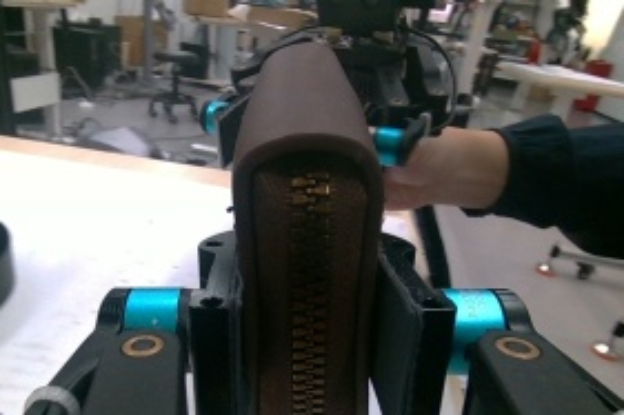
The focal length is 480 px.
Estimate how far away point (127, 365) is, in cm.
6.8
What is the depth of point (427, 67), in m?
0.267
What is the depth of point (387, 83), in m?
0.243
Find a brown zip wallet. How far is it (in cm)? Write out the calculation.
Pixel: (307, 167)
Edge pixels: (238, 248), (376, 248)
Apparent span = 376 − 238 = 138 px
Actual span ≈ 2.4 cm
Distance = focal length × actual span ÷ apparent span = 480 × 2.4 ÷ 138 = 8.3 cm
